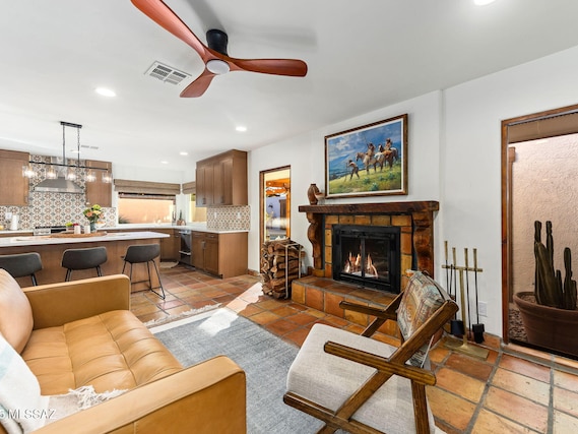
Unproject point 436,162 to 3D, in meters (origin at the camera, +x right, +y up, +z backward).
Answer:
(1.53, 0.57, -2.77)

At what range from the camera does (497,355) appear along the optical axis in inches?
90.2

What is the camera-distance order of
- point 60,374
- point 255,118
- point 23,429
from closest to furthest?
point 23,429 → point 60,374 → point 255,118

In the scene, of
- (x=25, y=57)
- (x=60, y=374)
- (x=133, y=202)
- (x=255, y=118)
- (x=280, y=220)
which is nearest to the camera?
(x=60, y=374)

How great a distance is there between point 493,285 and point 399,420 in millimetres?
1937

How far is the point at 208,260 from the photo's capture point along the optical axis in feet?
17.4

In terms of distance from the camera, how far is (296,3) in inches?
64.3

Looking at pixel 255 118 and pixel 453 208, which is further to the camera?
pixel 255 118

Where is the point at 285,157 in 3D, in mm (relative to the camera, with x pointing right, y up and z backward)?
(-52, 1013, -4544)

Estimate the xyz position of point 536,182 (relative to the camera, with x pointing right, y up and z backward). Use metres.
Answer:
(2.59, 0.36, -2.77)

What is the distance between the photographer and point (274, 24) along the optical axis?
1.81 metres

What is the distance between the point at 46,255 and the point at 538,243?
562 centimetres

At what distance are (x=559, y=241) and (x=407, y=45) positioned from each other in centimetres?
238

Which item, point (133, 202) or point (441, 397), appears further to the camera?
point (133, 202)

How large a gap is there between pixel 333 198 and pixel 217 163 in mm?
2881

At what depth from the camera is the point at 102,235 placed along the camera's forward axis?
4092 mm

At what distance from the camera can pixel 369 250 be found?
3.36m

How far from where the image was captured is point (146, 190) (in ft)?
23.0

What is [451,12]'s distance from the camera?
169 cm

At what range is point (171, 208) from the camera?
766 cm

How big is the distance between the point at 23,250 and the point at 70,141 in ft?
7.30

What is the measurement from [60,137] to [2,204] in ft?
6.90

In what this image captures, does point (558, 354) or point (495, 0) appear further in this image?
point (558, 354)
